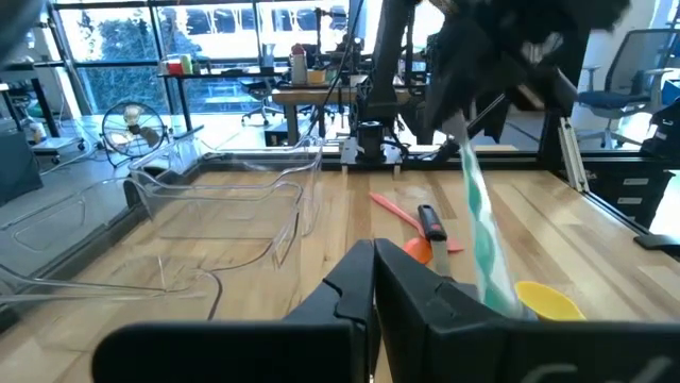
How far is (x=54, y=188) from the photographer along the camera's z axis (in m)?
2.86

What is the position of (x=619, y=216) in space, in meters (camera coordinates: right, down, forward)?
(0.417, 0.033, 0.511)

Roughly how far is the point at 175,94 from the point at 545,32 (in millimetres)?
4712

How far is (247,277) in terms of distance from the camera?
402 mm

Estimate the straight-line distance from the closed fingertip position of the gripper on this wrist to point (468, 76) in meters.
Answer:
0.21

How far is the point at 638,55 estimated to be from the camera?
3196 millimetres

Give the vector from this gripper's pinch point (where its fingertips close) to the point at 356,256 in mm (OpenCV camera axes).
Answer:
(-6, -3, -20)

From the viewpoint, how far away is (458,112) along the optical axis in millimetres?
272

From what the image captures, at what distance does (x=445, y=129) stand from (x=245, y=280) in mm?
272

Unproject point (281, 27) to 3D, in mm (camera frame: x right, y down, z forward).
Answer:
(-696, -1904, 3896)

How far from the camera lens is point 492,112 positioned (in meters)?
0.66

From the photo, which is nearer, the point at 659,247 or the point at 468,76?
the point at 468,76

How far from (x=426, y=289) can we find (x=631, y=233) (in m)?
0.55

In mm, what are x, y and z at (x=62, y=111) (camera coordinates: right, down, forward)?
(-3280, -978, 3988)

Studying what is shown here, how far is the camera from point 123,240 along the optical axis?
480 millimetres

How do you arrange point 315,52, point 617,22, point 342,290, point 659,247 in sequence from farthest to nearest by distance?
point 315,52, point 659,247, point 617,22, point 342,290

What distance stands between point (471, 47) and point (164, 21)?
471.3 cm

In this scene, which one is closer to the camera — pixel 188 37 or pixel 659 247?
pixel 659 247

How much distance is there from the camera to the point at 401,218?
1.722ft

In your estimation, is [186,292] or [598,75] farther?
[598,75]

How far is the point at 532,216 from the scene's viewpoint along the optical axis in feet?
1.71

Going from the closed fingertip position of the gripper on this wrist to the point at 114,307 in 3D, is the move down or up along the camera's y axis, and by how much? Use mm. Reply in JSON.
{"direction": "down", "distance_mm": 99}

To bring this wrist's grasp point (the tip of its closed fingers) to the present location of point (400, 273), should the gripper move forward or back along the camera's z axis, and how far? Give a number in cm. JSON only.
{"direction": "back", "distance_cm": 3.1}

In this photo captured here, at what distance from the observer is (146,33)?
403.0 centimetres

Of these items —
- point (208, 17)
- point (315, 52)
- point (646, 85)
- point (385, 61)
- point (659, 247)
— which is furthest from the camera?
point (208, 17)

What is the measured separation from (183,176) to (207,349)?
2.293 ft

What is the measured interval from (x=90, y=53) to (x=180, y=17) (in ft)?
4.02
